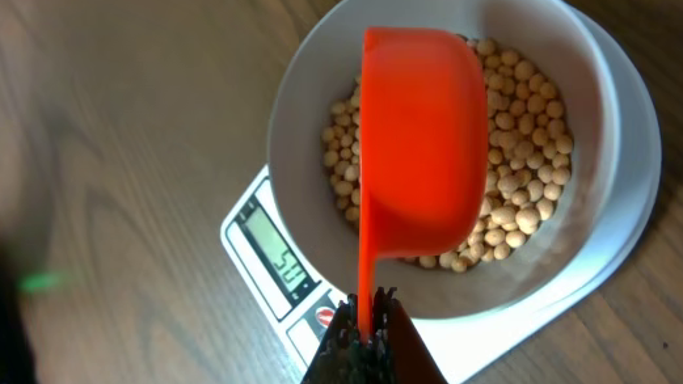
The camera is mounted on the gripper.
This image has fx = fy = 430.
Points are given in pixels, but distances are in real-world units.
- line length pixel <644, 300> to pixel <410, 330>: 15 centimeters
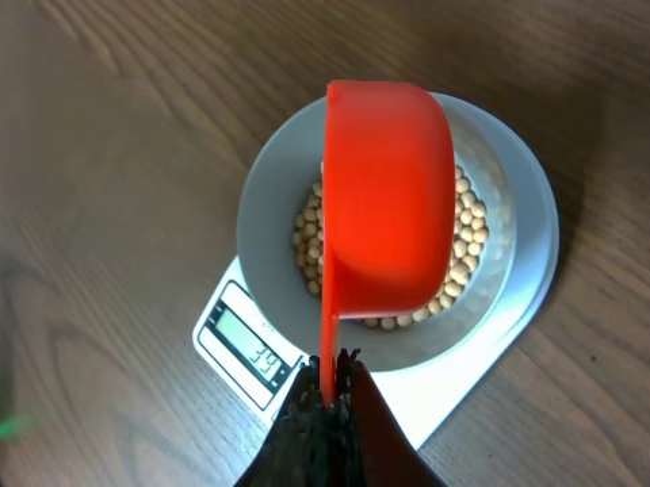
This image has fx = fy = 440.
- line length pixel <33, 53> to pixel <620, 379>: 51 centimeters
